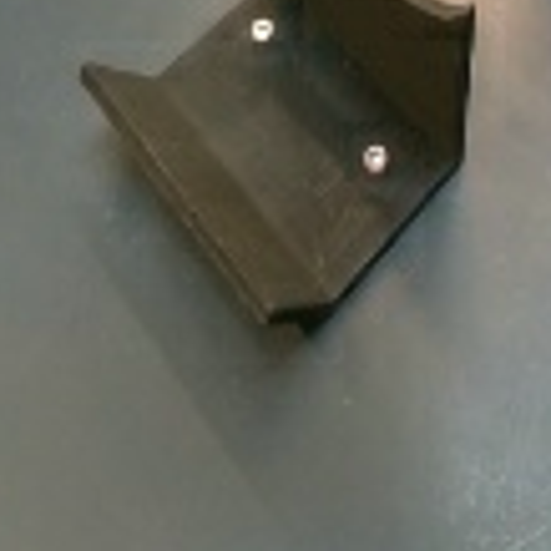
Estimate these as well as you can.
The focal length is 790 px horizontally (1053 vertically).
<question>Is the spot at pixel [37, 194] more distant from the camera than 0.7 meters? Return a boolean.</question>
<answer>False</answer>
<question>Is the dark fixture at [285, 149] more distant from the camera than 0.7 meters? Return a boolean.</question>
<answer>False</answer>
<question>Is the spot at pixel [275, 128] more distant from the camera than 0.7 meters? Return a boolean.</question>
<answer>False</answer>
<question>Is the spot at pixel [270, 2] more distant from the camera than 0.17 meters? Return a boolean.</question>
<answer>True</answer>
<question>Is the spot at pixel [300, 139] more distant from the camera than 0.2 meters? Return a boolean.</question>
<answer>True</answer>
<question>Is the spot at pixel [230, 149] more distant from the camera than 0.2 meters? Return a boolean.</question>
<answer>True</answer>
